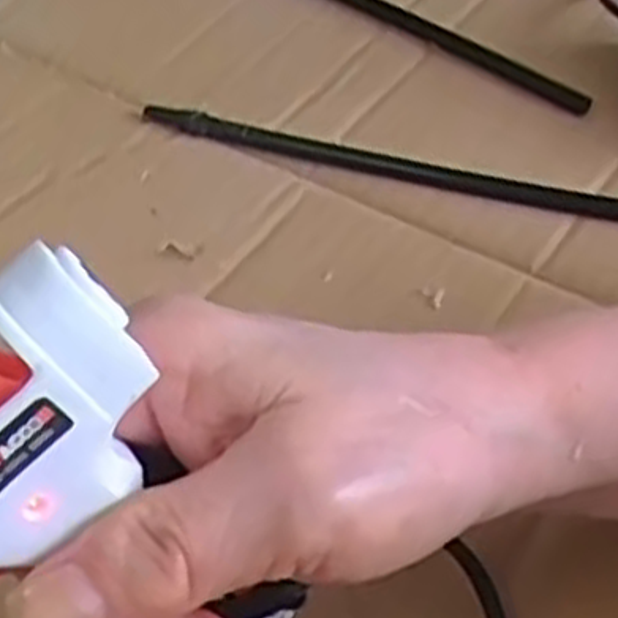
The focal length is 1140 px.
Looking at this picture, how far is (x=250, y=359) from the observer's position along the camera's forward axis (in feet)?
0.689

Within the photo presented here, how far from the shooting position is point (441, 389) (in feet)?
0.722

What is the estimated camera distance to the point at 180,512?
0.636 feet

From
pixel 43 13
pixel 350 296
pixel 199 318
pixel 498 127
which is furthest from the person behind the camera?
pixel 43 13

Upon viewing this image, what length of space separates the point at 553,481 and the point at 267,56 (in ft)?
0.877

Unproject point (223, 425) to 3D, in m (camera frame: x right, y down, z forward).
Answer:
(-0.016, 0.022, 0.209)

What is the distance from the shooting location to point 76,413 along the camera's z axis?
0.619 ft

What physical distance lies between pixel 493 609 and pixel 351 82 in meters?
0.232

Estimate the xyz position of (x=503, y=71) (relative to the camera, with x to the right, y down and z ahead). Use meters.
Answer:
(0.074, -0.090, 0.442)

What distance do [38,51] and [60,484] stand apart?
31.8cm

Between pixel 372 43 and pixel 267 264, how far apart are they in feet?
0.424

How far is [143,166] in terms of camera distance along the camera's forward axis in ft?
1.359

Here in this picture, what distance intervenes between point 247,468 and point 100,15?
1.099 feet

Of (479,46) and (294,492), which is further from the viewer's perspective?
(479,46)

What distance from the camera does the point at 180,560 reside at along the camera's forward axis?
19.1 centimetres

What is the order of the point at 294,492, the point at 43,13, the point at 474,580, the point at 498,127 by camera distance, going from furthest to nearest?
the point at 43,13
the point at 498,127
the point at 474,580
the point at 294,492

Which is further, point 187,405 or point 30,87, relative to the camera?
point 30,87

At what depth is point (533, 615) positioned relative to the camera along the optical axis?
279 millimetres

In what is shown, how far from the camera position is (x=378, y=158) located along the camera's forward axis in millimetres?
405

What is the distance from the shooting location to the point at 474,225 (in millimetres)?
386

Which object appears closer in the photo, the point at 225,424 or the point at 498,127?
the point at 225,424

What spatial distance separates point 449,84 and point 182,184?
114 millimetres

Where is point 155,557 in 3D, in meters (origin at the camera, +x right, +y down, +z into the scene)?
(-0.026, 0.042, 0.191)
